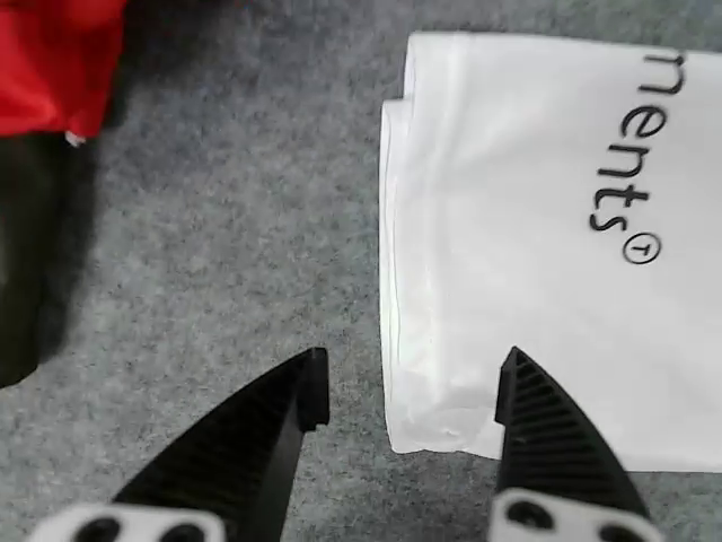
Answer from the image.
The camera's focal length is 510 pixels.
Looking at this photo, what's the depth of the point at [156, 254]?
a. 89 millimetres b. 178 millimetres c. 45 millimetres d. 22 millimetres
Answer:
b
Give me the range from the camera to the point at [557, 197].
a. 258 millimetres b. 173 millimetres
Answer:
b
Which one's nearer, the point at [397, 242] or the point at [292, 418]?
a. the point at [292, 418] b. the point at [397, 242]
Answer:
a
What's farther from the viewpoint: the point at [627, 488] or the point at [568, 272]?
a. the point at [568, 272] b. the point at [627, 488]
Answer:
a
